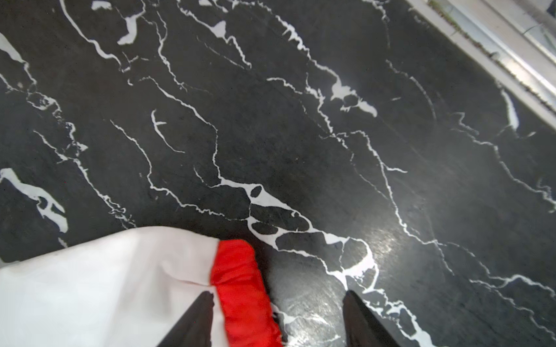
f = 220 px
The camera is separated from pixel (x=261, y=250) by 12.4 centimetres.
A string stretched from pixel (x=236, y=307) to pixel (x=261, y=250) would measure 3.0 centimetres.
The distance from the camera to pixel (x=261, y=54) comes out to 11.6 centimetres.
